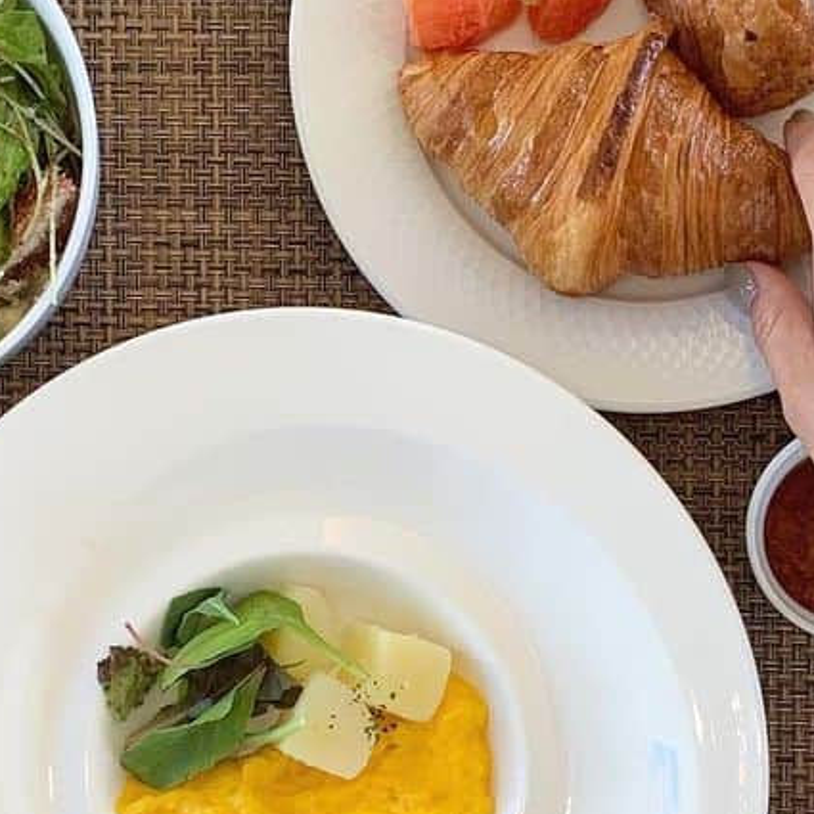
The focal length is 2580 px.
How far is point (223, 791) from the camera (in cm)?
72.8
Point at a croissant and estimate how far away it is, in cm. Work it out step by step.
Position in the image: (606, 158)
Edges: (399, 89), (803, 228)
Span in pixels = √((803 − 399)² + (228 − 89)²) = 427 px
True span ≈ 12.0 cm
Depth = focal length × true span ÷ span in pixels = 2580 × 12.0 ÷ 427 = 72.5 cm
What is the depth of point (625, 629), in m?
0.709
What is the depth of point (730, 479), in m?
0.758
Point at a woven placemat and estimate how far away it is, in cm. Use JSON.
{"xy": [177, 253], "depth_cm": 76.3}
